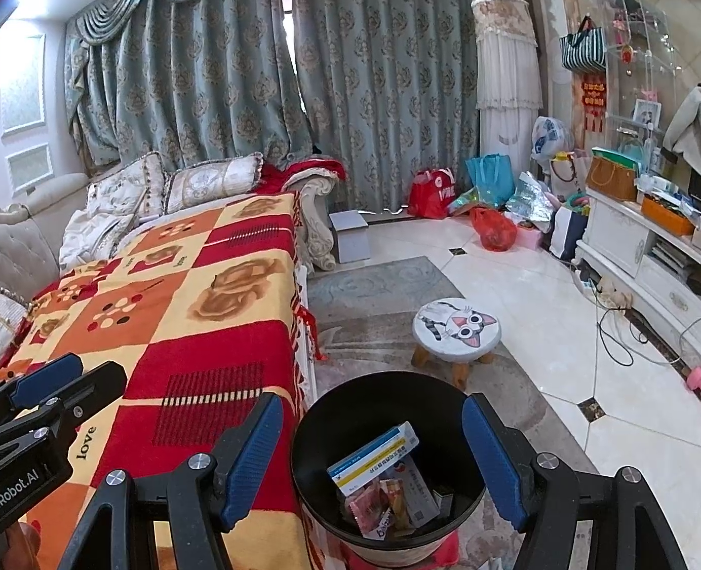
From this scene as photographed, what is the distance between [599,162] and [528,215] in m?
0.621

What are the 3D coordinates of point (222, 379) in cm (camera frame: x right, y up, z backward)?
(-15.9, -11.2, -34.9)

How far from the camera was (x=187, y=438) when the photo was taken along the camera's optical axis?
274mm

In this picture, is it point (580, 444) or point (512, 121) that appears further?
point (512, 121)

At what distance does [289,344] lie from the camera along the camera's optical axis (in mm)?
423

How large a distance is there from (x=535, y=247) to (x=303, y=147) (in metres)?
1.572

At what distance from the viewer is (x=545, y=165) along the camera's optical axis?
164.8 cm

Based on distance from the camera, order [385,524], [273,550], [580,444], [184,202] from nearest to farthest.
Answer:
[273,550] → [385,524] → [580,444] → [184,202]

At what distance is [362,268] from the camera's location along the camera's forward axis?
1595 mm

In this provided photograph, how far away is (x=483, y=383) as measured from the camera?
88.0cm

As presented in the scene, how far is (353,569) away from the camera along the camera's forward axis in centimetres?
41.4

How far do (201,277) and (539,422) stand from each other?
37.60 inches

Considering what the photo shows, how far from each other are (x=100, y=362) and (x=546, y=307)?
4.923ft

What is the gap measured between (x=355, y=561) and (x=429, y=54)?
8.706 feet

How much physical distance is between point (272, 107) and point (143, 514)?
6.898 ft

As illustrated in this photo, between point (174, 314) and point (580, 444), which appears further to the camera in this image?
point (580, 444)

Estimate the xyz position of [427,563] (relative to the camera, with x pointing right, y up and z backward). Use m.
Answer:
(0.144, -0.540, -0.415)

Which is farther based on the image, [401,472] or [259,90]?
[259,90]

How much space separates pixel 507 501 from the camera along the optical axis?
0.202 ft

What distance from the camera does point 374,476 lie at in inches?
13.64

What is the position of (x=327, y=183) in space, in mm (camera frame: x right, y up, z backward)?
(-108, 468, -1382)

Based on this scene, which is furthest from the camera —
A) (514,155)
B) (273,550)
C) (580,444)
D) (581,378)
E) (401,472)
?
(514,155)

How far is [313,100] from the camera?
6.265ft
